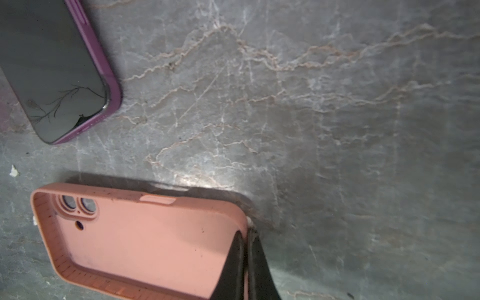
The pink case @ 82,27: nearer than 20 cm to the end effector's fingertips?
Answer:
yes
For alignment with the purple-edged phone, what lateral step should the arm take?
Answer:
left 10.9 cm
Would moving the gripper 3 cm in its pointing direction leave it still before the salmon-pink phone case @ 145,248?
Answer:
no
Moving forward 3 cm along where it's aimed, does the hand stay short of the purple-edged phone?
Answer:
yes
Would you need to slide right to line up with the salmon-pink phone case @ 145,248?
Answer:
no
